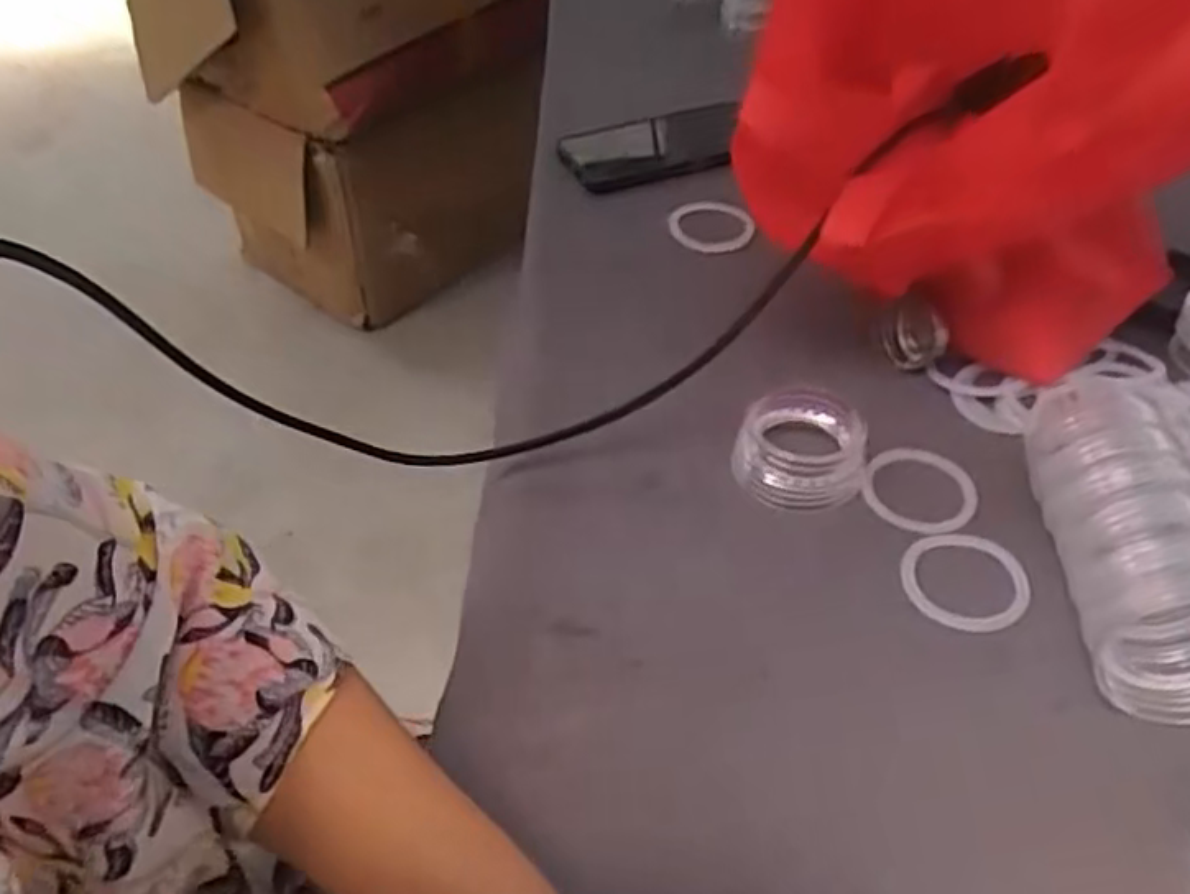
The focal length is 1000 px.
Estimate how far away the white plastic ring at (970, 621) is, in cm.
47.7
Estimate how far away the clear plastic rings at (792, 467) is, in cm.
52.8
